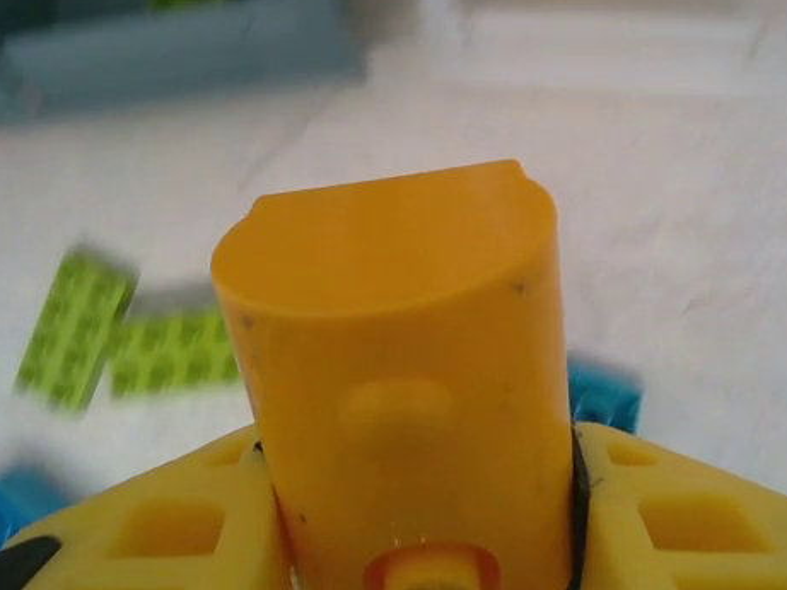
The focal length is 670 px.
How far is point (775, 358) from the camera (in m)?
0.25
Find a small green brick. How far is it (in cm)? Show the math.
Pixel: (91, 294)
Opposite edges: (47, 401), (103, 262)
Span in pixels = √((103 - 47)² + (401 - 262)²) = 150 px
True span ≈ 6.4 cm
Distance from the camera = focal length × true span / span in pixels = 670 × 6.4 / 150 = 28.6 cm
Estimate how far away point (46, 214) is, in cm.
29.4
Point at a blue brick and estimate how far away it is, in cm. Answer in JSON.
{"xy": [17, 497], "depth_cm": 27.6}
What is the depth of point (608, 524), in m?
0.06
